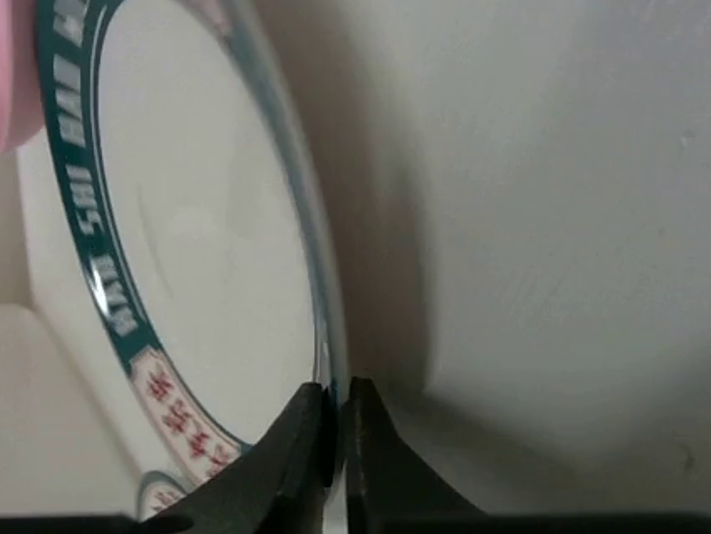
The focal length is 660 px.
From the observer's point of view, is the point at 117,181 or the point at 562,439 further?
the point at 117,181

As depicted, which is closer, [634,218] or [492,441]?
[634,218]

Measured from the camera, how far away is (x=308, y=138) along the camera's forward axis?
0.153m

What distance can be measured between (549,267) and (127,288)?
184mm

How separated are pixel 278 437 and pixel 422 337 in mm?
43

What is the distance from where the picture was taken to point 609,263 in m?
0.098

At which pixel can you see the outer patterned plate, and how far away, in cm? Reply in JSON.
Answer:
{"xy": [186, 220], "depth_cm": 20.1}

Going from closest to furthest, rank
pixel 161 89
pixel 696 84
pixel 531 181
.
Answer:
pixel 696 84
pixel 531 181
pixel 161 89

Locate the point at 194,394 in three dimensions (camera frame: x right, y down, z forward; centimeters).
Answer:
(-5.6, 4.5, 23.0)

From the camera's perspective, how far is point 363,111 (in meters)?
0.136

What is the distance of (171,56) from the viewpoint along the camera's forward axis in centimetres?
18.0

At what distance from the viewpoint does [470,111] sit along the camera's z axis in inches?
4.47

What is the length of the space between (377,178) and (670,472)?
0.252ft

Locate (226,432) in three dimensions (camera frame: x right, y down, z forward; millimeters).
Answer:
(-42, 54, 215)

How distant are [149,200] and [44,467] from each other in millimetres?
207

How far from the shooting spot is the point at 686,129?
0.085m

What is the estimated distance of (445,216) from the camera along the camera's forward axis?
12.3 centimetres

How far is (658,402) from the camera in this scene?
0.095 meters
